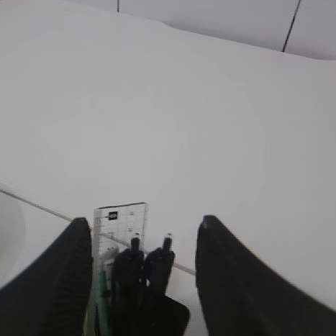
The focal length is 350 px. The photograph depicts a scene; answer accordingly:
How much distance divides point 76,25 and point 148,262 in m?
0.705

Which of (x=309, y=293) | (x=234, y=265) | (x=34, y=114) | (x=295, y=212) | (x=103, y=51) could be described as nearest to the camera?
(x=234, y=265)

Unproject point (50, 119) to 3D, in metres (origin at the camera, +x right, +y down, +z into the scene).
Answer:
(-0.168, -0.069, 0.492)

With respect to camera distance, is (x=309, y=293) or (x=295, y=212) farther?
(x=295, y=212)

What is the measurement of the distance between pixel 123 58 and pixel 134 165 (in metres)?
0.309

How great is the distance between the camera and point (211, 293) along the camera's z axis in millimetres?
103

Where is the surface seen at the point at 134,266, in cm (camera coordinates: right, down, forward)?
(-1.8, 5.4, 19.6)

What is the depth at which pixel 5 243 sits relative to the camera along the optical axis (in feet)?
1.105

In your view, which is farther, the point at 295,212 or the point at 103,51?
the point at 103,51

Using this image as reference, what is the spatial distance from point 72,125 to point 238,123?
0.241 meters

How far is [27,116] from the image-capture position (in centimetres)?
49.3

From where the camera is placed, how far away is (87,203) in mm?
384

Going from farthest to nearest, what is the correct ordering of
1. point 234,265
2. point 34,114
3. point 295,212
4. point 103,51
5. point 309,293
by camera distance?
point 103,51
point 34,114
point 295,212
point 309,293
point 234,265

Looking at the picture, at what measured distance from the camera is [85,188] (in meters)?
0.400

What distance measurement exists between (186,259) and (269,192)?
0.142 meters

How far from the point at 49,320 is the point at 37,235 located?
11.83 inches

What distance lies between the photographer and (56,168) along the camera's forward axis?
1.379ft

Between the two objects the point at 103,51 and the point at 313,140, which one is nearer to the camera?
the point at 313,140

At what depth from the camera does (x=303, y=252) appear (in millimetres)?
366

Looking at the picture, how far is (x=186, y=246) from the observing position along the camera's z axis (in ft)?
1.167

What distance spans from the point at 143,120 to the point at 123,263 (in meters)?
0.339

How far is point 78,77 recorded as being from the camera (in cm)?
59.0

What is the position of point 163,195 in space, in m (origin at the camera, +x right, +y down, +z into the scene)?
(-0.005, 0.031, 0.404)
